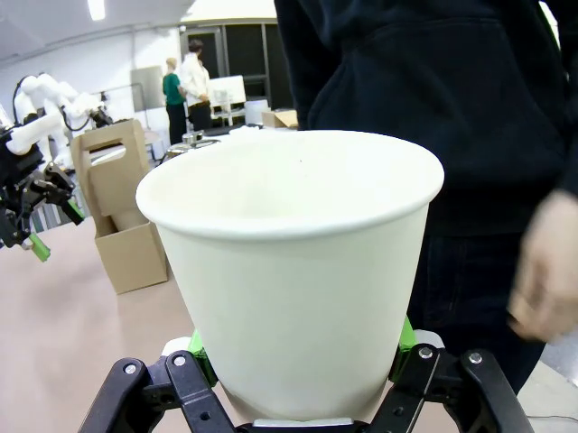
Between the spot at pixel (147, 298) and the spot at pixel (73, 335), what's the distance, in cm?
Approximately 11.7 centimeters.
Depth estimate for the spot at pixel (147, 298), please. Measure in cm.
Approximately 41.2 centimeters.
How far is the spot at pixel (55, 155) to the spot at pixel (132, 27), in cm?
Approximately 365.9 centimeters.
